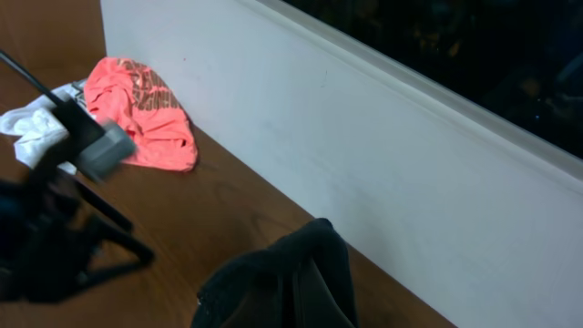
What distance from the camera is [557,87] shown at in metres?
0.443

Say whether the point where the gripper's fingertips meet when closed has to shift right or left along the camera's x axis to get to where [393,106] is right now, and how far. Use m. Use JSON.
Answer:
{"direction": "right", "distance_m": 0.170}

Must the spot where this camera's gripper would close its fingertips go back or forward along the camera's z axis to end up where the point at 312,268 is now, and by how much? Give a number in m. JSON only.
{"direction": "back", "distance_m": 0.018}

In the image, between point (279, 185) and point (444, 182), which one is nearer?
point (444, 182)

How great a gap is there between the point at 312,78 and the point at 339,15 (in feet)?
0.460

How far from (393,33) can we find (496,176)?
296 millimetres

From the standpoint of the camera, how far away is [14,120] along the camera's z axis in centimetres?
62.9

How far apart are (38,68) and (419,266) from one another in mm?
1064

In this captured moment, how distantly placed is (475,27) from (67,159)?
0.572 meters

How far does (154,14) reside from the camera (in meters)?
0.711

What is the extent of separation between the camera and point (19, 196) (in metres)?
0.203

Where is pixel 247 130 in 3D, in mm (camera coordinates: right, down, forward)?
(-98, -75, 700)

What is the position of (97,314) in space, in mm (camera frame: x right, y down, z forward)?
(-287, 229, 440)

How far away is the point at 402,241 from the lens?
58.3cm

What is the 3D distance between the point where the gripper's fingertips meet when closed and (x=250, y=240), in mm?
530

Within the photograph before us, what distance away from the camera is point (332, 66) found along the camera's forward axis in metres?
0.509

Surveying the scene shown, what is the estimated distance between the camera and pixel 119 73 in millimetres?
764

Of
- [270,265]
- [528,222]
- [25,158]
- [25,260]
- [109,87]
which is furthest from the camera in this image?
[109,87]

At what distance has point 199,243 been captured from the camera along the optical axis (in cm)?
56.8

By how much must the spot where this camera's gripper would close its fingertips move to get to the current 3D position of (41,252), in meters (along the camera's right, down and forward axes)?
(-0.164, 0.025, 0.100)

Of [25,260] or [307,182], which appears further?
[307,182]

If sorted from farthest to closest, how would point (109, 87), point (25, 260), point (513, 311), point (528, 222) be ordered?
point (109, 87), point (513, 311), point (528, 222), point (25, 260)

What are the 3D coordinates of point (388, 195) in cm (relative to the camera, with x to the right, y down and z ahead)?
(18.7, 6.2, 55.5)

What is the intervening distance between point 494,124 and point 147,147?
0.682 meters

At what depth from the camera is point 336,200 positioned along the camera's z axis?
2.080 feet

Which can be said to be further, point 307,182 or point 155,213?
point 307,182

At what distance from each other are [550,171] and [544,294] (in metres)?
0.220
